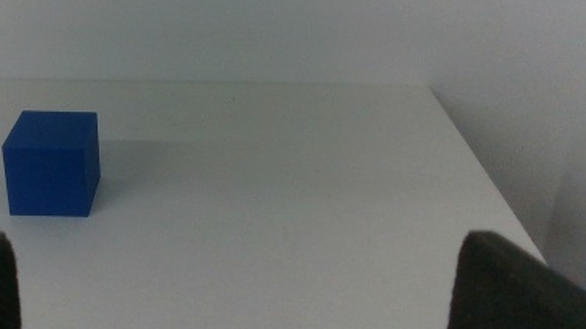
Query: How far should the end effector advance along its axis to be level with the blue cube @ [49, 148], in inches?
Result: I'd say 11.6 in.
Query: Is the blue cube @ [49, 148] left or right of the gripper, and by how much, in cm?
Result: Roughly 9.7 cm to the left for the blue cube @ [49, 148].
